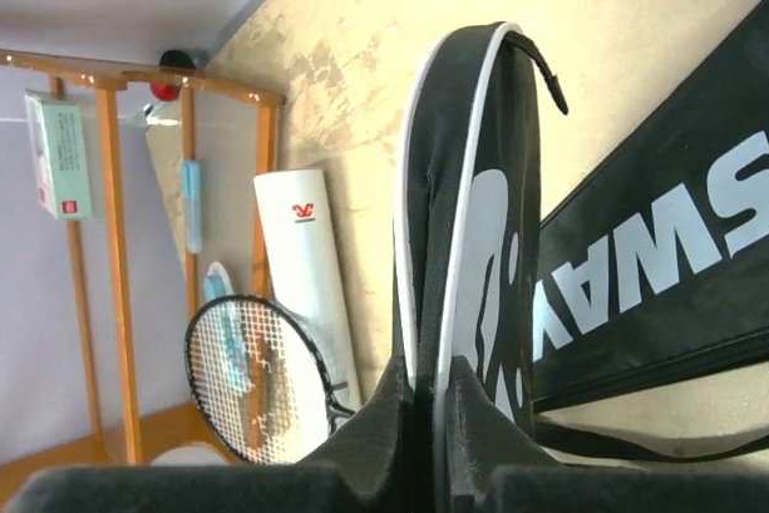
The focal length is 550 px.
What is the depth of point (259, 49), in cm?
56.2
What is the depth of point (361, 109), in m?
0.482
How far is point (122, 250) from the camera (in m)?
0.527
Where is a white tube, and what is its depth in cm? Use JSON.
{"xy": [291, 191], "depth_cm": 49.2}
